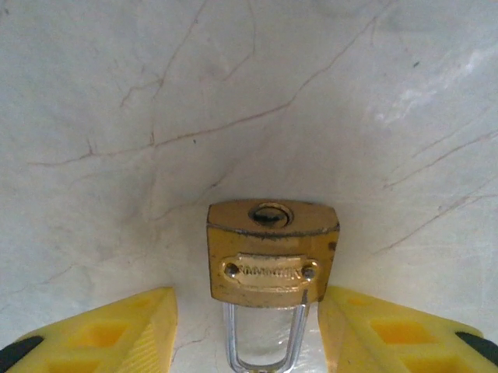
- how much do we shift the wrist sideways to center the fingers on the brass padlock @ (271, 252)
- Estimate: 0.5 cm right.
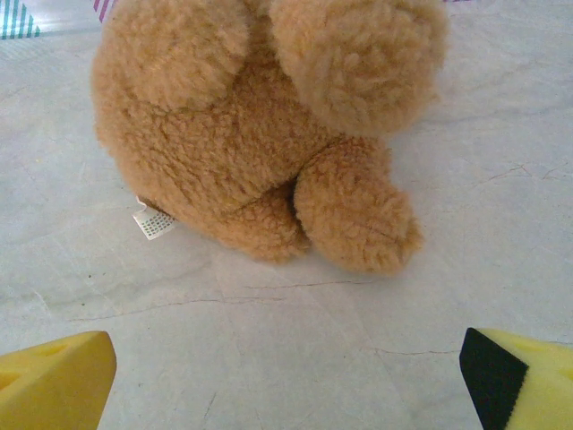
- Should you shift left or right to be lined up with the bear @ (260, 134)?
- Left, as far as I can tell.
